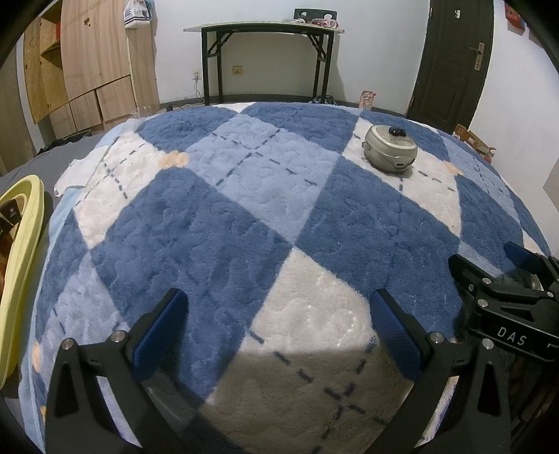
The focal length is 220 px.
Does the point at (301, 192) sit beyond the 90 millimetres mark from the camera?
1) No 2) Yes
2)
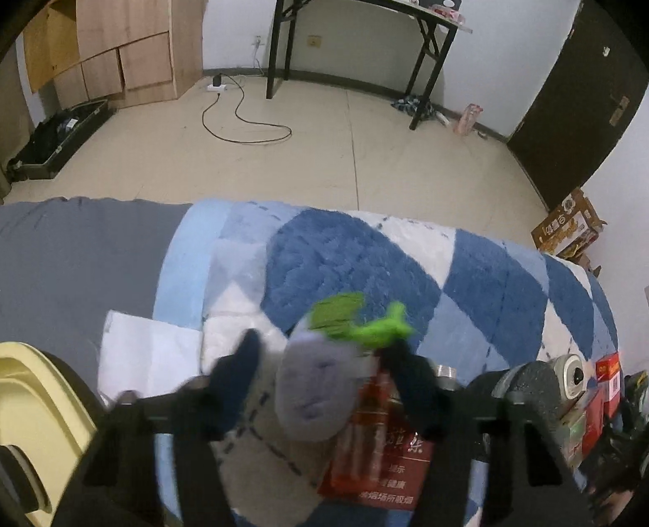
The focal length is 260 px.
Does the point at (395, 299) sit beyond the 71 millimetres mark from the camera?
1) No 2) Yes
2)
